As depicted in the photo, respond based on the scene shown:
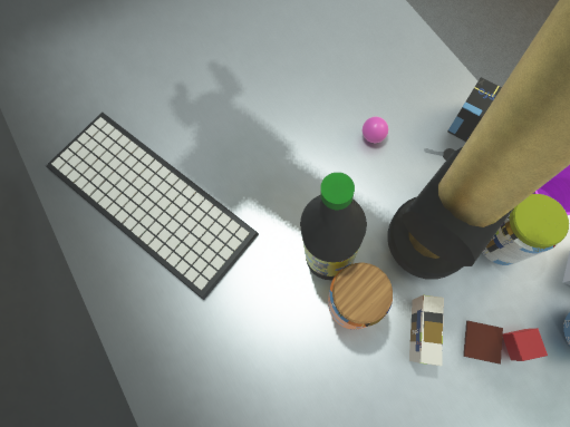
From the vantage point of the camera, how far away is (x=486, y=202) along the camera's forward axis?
0.37 metres

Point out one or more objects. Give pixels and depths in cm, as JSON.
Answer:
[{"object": "cube", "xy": [524, 345], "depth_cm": 54.6}, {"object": "jar", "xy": [359, 296], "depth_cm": 48.2}]

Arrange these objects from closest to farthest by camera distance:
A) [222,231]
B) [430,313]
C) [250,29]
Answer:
[430,313], [222,231], [250,29]

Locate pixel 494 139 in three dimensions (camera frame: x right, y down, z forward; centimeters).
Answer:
(15.8, -5.5, 29.8)

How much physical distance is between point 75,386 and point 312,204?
1.179 feet

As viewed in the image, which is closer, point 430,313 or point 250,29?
point 430,313

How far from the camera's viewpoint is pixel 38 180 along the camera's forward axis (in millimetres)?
722

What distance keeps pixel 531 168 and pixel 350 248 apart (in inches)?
8.07

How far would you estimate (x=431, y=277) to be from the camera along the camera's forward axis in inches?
23.41

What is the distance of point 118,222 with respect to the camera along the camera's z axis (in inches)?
26.48

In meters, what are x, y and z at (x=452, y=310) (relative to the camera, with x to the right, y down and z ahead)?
(0.251, 0.146, 0.603)

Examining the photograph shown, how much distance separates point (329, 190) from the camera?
356 millimetres

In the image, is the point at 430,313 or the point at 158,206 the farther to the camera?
the point at 158,206

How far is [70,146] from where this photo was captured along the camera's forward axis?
71.7cm

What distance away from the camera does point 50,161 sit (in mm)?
715

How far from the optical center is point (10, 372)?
0.43 metres

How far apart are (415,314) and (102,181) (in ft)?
1.76

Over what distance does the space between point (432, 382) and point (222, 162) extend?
18.63 inches
